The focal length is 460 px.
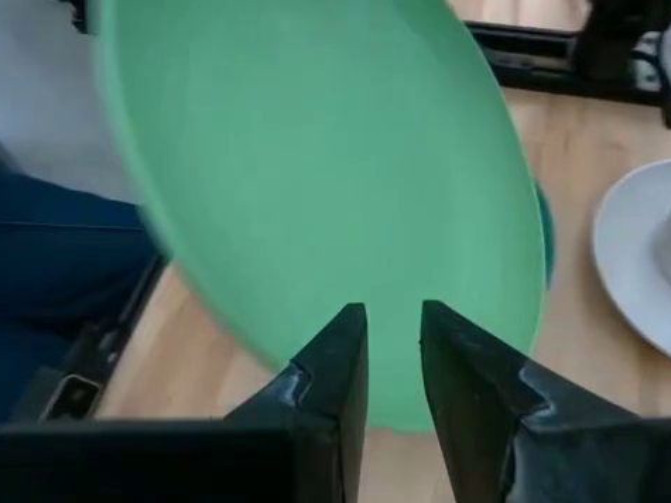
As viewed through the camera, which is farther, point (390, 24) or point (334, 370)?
point (390, 24)

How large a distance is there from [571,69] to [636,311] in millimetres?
264

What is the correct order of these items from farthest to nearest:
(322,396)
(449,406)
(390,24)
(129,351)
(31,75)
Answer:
(31,75), (129,351), (390,24), (449,406), (322,396)

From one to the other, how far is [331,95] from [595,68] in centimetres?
36.3

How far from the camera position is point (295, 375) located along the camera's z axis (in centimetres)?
7.1

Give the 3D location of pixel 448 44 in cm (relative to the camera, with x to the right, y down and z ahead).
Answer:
(6.7, -12.2, 27.0)

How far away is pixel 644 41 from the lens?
46.0cm

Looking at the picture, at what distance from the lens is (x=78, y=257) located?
23.11 inches

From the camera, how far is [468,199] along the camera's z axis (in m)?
0.265

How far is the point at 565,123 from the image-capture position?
462mm

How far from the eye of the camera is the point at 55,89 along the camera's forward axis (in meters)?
1.696

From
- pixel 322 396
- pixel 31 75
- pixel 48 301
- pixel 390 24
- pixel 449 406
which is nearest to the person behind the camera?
pixel 322 396

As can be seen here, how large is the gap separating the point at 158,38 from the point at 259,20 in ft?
0.181

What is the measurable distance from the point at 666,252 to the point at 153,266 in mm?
453

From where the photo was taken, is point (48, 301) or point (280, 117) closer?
point (280, 117)

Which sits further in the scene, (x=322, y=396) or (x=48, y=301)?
(x=48, y=301)

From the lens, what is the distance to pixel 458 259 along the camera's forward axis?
253 mm

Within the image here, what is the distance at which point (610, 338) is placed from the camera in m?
0.359

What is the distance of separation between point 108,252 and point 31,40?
5.902 feet

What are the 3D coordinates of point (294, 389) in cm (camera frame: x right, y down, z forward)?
(-0.6, 2.0, 6.6)

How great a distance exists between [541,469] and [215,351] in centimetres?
37.3

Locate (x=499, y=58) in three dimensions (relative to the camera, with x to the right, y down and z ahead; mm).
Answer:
(177, -208, 492)

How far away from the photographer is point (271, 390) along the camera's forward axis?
0.217 ft
